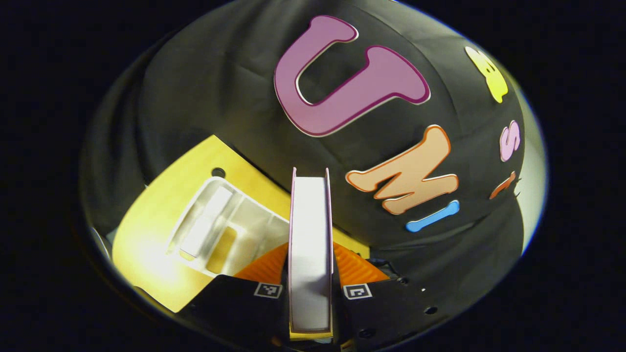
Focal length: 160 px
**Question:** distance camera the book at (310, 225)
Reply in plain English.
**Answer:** That's 12.4cm.

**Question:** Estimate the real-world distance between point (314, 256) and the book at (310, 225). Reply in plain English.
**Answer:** Estimated: 3.0cm.

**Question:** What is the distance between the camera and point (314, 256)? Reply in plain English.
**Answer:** 10.6cm or so.

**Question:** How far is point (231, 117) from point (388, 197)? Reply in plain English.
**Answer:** Straight line: 56.5cm.

